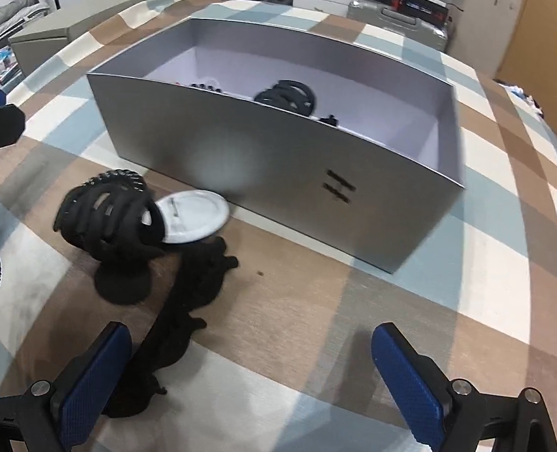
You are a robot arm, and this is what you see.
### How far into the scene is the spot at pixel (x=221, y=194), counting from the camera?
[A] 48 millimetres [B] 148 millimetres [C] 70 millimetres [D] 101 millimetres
[B] 148 millimetres

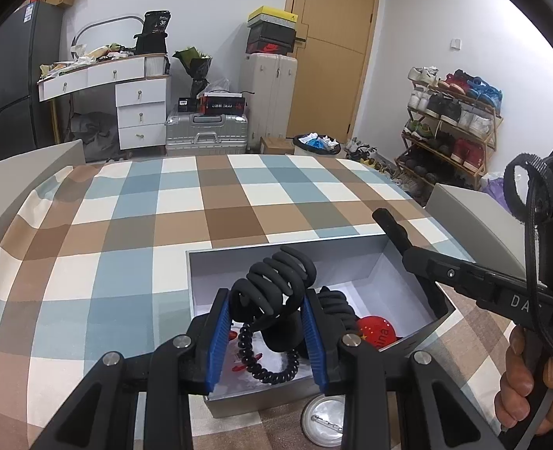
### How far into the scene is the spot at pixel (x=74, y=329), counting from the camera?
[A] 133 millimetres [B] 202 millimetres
[A] 133 millimetres

